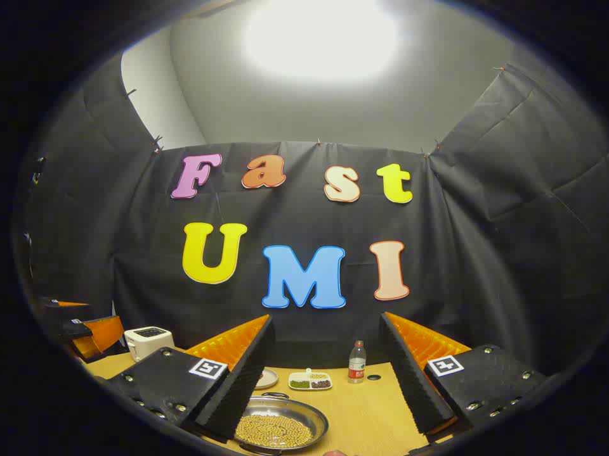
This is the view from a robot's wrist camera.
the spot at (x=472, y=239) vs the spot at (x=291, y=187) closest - The spot at (x=472, y=239).
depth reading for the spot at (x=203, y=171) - 0.99 m.
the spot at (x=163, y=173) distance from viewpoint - 0.92 m.
